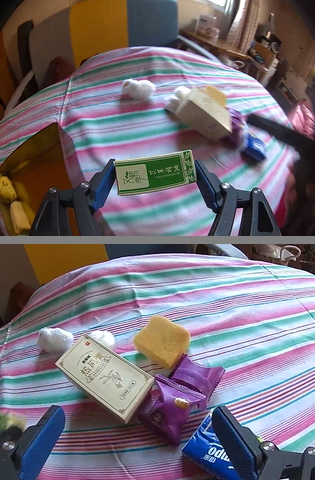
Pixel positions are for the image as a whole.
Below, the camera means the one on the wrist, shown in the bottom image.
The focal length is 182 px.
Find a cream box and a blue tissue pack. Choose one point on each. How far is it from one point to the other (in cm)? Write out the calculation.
Cream box: pixel (106, 376), depth ~ 17.8 cm
Blue tissue pack: pixel (210, 455), depth ~ 13.5 cm
Gap in the image plane ~ 11.7 cm
Depth gap = 17.8 - 13.5 = 4.3 cm
Distance = sqrt(gap in the image plane**2 + depth gap**2) = sqrt(11.7**2 + 4.3**2) = 12.5 cm
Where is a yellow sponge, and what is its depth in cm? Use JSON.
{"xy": [162, 341], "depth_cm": 22.3}
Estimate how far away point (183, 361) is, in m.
0.21
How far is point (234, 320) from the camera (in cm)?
25.6
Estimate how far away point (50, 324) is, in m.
0.35
